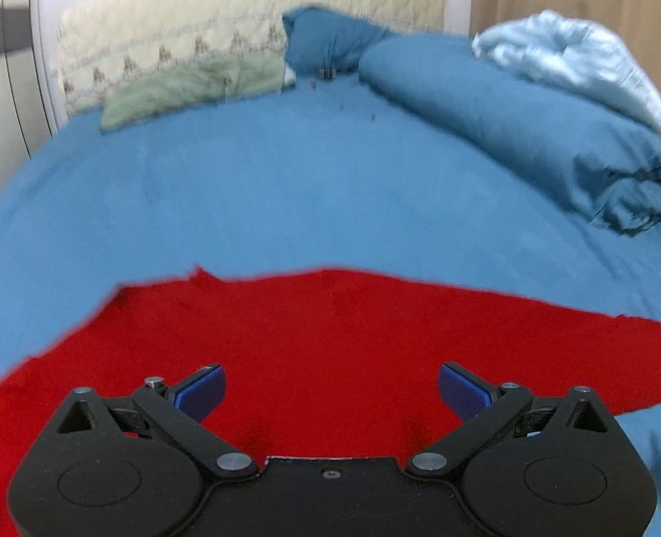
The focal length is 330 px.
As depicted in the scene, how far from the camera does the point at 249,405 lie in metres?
0.211

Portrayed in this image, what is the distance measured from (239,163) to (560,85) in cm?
59.4

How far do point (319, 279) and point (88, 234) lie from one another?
343 mm

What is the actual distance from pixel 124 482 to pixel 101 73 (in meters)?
1.604

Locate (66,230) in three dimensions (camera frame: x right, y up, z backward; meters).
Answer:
(-0.405, 0.066, -0.383)

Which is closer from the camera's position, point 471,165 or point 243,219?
point 243,219

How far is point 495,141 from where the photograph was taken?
488mm

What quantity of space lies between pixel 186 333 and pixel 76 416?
193 millimetres

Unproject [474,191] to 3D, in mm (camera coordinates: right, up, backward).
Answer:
(213, 117, -448)

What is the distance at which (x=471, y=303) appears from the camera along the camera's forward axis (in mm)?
290

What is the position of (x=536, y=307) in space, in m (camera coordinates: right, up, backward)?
(0.209, -0.037, -0.285)

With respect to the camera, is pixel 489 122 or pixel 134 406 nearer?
pixel 134 406

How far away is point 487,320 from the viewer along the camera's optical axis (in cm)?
27.5

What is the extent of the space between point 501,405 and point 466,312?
216 mm

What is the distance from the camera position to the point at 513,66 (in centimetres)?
50.3

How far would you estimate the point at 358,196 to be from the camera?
430mm

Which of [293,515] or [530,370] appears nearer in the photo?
[293,515]

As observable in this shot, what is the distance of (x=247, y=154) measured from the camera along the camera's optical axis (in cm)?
53.8

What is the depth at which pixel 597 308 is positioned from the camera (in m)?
0.284

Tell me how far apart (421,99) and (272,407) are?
68.9 centimetres

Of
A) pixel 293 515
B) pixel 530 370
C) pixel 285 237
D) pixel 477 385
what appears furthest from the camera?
pixel 285 237

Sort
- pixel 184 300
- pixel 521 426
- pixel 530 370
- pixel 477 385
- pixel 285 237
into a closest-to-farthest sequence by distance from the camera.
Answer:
pixel 521 426 → pixel 477 385 → pixel 530 370 → pixel 184 300 → pixel 285 237

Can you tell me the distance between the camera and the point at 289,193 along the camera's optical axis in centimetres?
43.7
